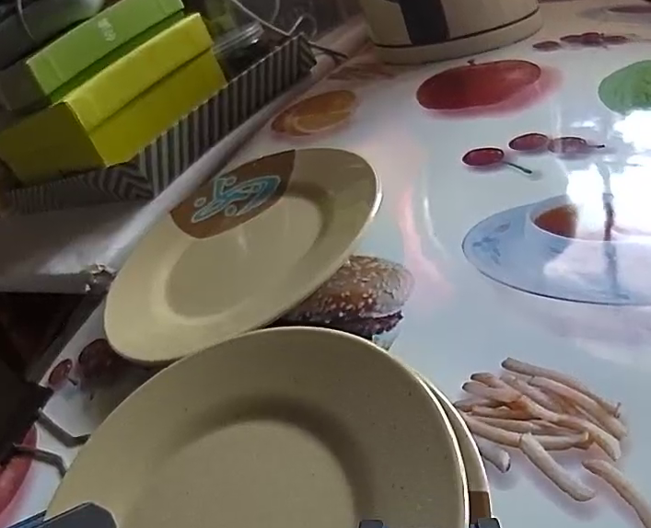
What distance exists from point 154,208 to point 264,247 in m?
0.178

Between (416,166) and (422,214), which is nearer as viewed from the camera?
(422,214)

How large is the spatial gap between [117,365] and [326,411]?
0.147 meters

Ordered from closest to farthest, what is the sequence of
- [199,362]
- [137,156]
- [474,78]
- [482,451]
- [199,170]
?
[482,451], [199,362], [474,78], [137,156], [199,170]

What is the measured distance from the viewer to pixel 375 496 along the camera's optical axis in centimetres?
13.5

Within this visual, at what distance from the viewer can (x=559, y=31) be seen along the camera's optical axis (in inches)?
15.67

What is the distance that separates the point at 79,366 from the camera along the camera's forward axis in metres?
0.281

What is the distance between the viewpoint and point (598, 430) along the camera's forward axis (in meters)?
0.140

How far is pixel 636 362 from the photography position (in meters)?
0.151

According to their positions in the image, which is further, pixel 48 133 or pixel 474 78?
pixel 48 133

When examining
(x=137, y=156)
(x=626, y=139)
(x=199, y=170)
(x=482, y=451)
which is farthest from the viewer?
(x=199, y=170)

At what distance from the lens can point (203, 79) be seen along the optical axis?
48.9cm

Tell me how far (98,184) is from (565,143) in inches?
14.30

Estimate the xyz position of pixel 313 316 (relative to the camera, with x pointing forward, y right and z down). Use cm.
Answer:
(22.8, -0.5, 2.1)

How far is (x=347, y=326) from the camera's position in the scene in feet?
0.708

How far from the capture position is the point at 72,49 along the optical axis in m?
0.421

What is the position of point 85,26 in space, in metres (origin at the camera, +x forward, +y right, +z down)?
(0.423, -0.207, -0.210)

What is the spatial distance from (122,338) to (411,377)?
0.155 m

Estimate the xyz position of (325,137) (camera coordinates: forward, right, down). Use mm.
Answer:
(364, -2, -83)

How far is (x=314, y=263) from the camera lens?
0.231 metres

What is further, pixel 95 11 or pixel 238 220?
pixel 95 11

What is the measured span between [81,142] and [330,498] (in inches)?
15.22

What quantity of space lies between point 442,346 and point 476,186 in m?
0.099
